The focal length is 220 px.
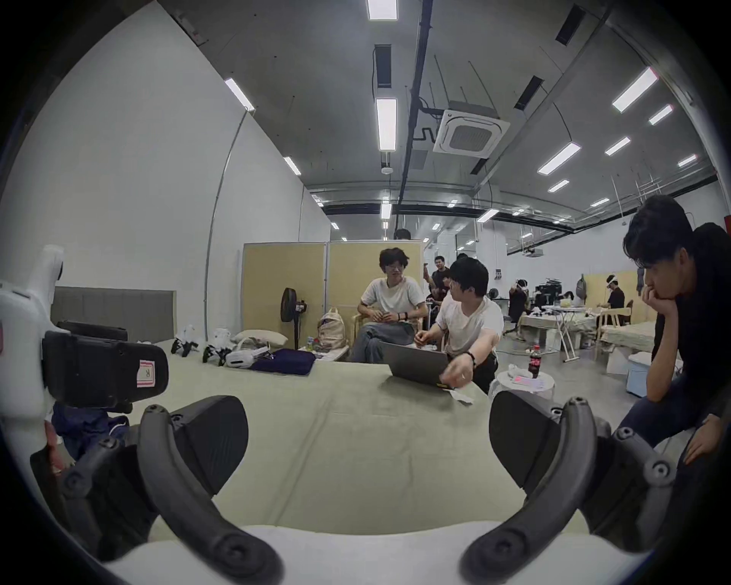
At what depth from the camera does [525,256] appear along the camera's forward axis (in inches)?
272.91

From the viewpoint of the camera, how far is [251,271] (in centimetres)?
224.1

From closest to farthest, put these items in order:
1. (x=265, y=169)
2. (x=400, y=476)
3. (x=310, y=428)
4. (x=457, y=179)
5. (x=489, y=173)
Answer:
(x=400, y=476) → (x=310, y=428) → (x=265, y=169) → (x=489, y=173) → (x=457, y=179)

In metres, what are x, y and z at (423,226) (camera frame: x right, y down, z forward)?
(2.116, -2.430, 7.480)

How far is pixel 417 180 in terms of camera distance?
23.411 ft

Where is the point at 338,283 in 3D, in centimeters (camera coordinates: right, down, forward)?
(-28.4, -10.0, 225.1)

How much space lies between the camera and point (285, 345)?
2.182 metres

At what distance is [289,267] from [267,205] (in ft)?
4.223

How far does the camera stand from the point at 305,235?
14.471ft

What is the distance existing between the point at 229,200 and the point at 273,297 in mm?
1196

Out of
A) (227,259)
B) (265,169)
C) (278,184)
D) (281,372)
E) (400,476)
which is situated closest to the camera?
(400,476)

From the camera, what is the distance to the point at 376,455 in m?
0.418

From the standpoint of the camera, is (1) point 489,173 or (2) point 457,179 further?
(2) point 457,179

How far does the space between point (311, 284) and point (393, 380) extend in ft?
5.124

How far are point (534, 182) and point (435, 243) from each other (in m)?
4.371

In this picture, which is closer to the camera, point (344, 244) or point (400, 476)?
point (400, 476)

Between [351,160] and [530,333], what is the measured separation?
263.71 inches

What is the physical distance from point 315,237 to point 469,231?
5.782 m

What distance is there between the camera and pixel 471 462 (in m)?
0.357

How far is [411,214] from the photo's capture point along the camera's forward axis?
6.693 m

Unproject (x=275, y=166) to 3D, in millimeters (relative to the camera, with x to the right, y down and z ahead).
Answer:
(-1408, -1972, 2836)

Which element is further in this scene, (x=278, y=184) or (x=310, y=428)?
(x=278, y=184)

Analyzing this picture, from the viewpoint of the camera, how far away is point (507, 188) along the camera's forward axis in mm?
6099
